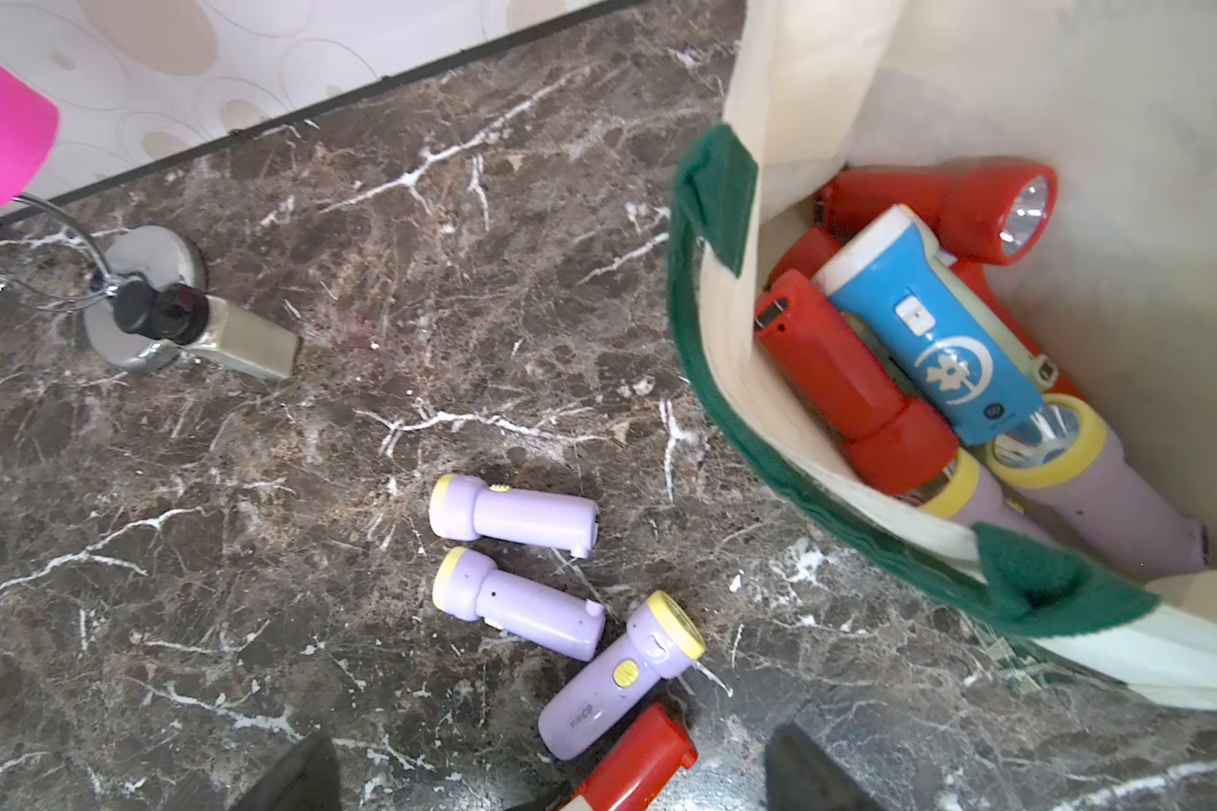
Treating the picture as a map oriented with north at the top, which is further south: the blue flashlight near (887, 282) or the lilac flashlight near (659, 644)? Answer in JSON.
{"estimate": "the lilac flashlight"}

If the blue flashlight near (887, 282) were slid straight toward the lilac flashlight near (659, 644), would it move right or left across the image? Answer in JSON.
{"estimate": "left"}

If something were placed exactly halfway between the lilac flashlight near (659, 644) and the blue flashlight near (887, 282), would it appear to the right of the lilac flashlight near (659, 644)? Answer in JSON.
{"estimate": "yes"}

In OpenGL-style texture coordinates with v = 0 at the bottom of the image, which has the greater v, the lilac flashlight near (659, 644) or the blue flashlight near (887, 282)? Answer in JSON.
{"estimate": "the blue flashlight"}

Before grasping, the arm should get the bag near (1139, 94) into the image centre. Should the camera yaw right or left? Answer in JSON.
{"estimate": "right"}

